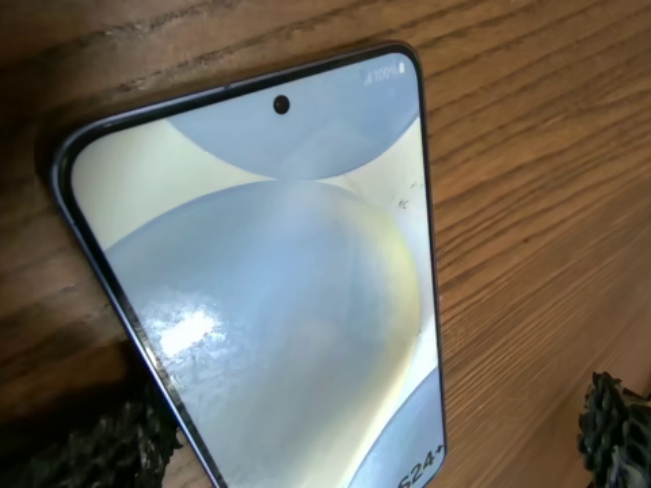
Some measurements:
Euclidean distance, fingertips → the phone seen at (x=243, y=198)? 2.0 in
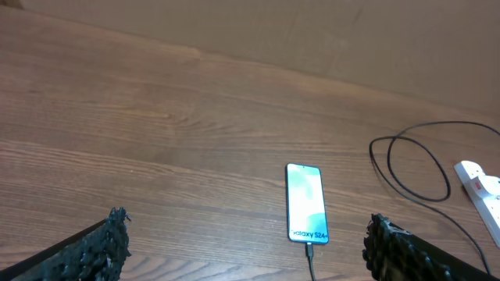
Euclidean distance, fingertips → the phone? 15.9 in
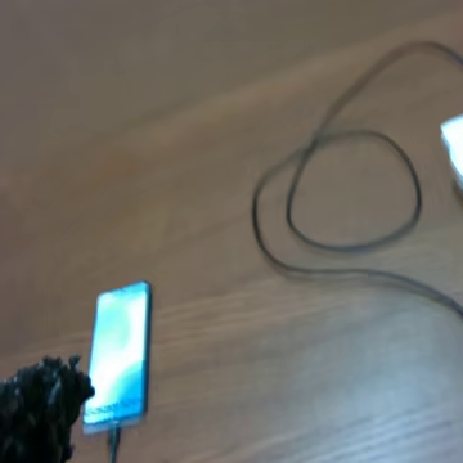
Euclidean distance, fingertips → the phone? 17.1 in
